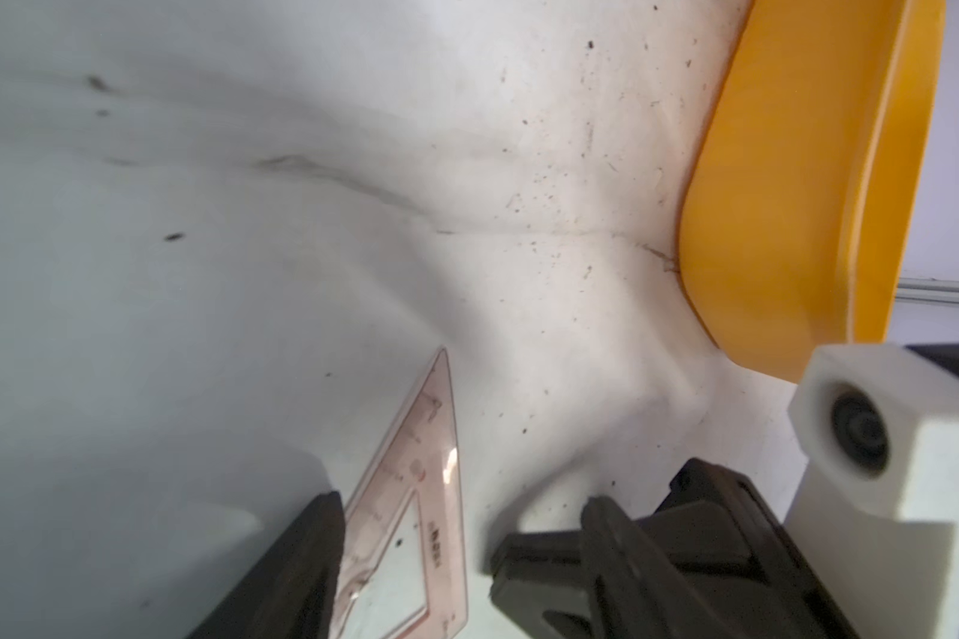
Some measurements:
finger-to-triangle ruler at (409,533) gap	2.1 centimetres
